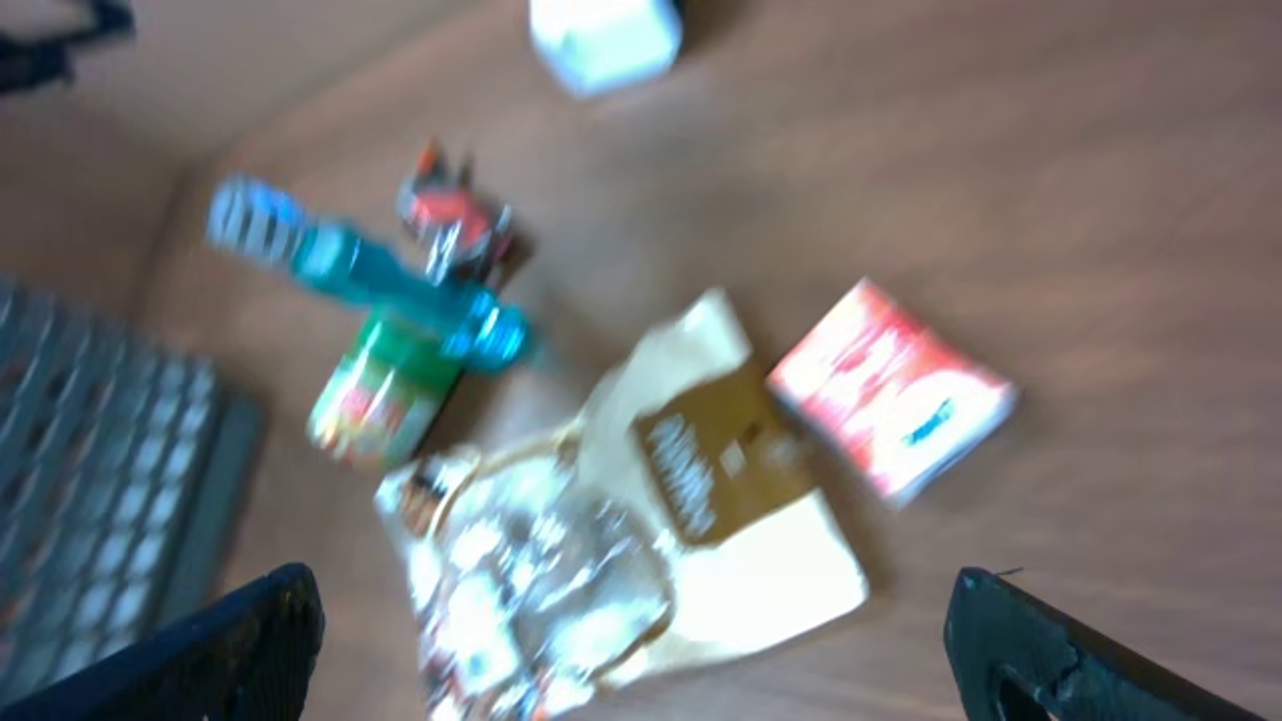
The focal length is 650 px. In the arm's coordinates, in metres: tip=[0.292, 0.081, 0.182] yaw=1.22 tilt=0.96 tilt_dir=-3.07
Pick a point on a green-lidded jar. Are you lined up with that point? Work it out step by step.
Green-lidded jar: at (393, 379)
Spot straight below the gripper: (891, 626)
Offset right in the picture: about -0.250 m
Offset up in the picture: about 0.135 m
Picture right, in the arm's axes = (cos(yaw), sin(yaw)) = (cos(1.22), sin(1.22)) = (0.344, 0.939)
Picture up, in the arm's axes = (-sin(yaw), cos(yaw)) = (-0.939, 0.344)
Move = offset right * picture right + offset up * picture up = -0.250 * (0.344, 0.939) + 0.135 * (-0.939, 0.344) = (-0.213, -0.188) m
New position = tip + move = (0.292, 0.081) + (-0.213, -0.188) = (0.079, -0.107) m
Distance to move = sqrt((-0.213)^2 + (-0.188)^2) = 0.284 m
Lined up (within 0.02 m)? 0.284 >= 0.02, so no
